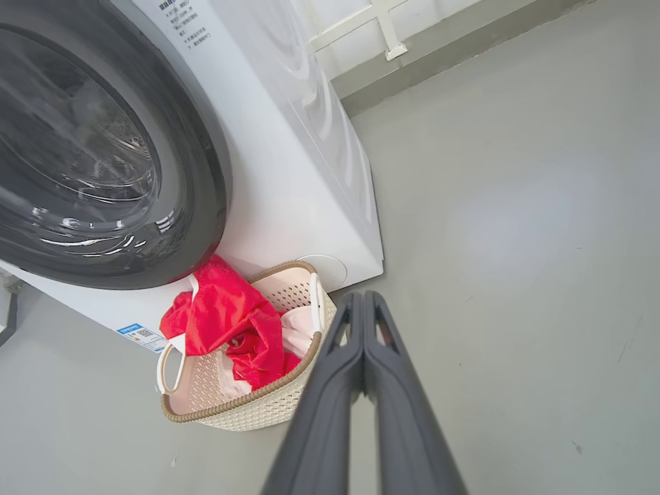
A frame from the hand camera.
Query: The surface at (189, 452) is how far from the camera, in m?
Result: The camera is 0.633 m from the surface at (189, 452).
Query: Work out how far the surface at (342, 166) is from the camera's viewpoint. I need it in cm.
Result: 65.0 cm.
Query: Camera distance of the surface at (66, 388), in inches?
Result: Depth: 40.4 in.
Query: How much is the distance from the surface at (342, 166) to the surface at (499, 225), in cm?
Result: Around 31.5 cm, point to point.
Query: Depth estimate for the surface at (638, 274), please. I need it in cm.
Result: 44.7 cm, roughly.
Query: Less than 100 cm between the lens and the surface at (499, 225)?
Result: yes
